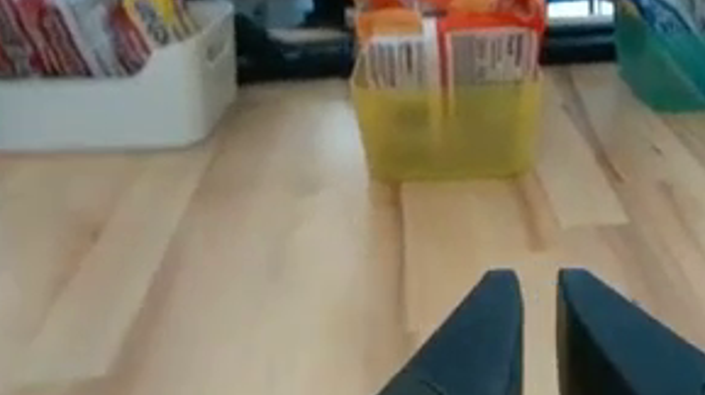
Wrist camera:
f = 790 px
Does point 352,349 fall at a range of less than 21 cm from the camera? Nope.
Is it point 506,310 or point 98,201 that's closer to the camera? Point 506,310.
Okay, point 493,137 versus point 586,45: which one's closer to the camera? Point 493,137.
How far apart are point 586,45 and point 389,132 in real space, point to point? 30.8 cm.
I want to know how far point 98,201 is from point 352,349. 24.9 cm.
